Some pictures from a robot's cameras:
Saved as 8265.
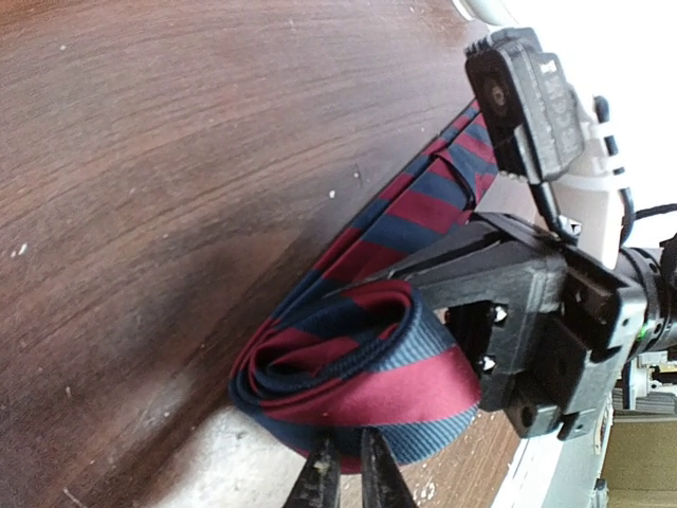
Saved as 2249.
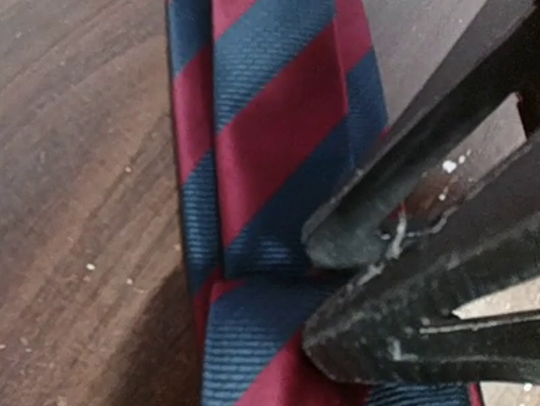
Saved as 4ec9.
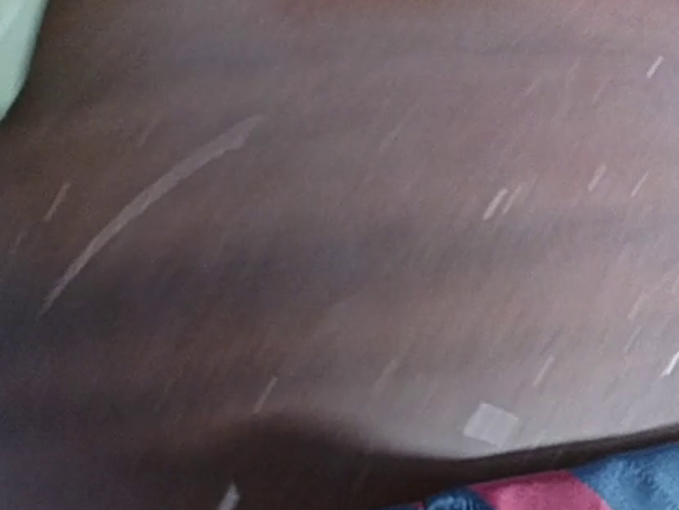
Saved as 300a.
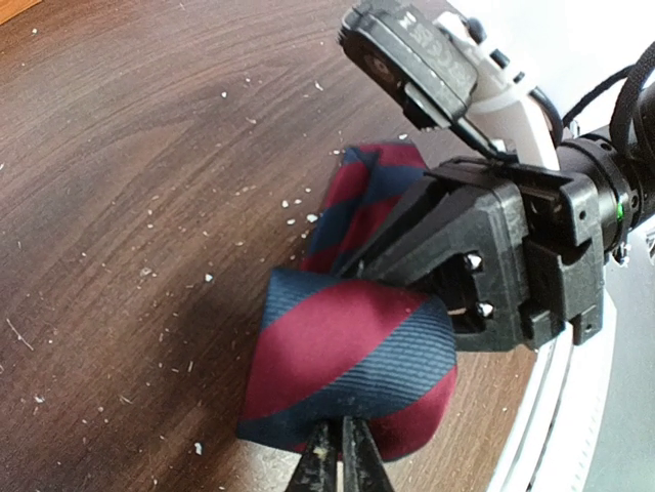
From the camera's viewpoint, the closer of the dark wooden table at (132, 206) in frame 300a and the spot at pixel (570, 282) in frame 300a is the spot at pixel (570, 282) in frame 300a.
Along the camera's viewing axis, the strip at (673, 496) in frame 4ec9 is 12 centimeters out.
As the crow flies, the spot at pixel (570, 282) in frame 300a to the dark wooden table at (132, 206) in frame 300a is 18 centimeters.
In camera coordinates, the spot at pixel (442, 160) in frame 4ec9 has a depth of 12 centimeters.
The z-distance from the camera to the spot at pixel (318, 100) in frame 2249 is 12 centimeters.
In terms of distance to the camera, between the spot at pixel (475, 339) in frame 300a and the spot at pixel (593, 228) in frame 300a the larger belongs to the spot at pixel (475, 339) in frame 300a.
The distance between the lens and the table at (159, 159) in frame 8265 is 11 centimeters.
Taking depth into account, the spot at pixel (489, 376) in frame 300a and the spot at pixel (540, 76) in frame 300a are 49 centimeters apart.
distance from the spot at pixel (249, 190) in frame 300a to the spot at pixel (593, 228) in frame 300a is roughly 15 centimeters
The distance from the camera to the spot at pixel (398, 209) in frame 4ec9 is 12 centimeters.
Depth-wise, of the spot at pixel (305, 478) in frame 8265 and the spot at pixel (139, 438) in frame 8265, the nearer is the spot at pixel (305, 478) in frame 8265.
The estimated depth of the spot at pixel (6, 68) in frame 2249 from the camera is 12 centimeters.
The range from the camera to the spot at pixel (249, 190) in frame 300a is 17 centimeters.
